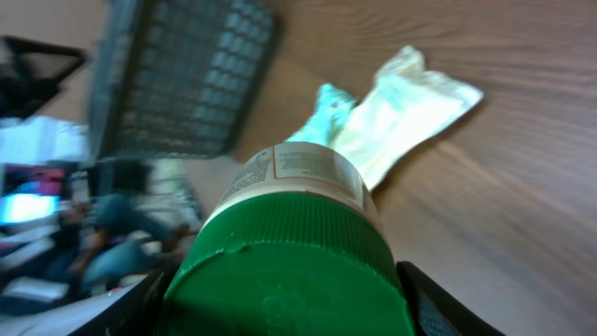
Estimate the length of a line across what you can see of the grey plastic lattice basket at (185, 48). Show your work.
True span ~ 34.4 cm
Edge pixels: (93, 79), (258, 79)
Apparent span = 258 - 93 = 165 px
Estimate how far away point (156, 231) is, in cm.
216.9
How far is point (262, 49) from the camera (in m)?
0.60
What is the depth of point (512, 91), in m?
0.30
